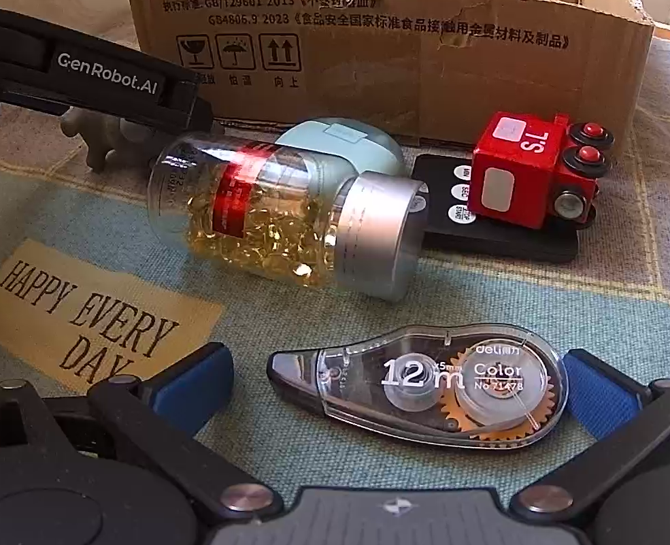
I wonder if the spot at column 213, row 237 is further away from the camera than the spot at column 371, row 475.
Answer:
Yes
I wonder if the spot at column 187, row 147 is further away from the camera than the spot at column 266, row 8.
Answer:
No
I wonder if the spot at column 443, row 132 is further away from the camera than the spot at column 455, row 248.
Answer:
Yes
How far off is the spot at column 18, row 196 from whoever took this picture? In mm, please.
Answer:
About 237 millimetres
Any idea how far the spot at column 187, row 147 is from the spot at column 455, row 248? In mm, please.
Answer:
About 105 millimetres
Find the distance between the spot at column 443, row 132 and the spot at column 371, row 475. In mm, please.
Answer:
About 156 millimetres
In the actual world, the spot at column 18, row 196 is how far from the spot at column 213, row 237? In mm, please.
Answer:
About 156 millimetres
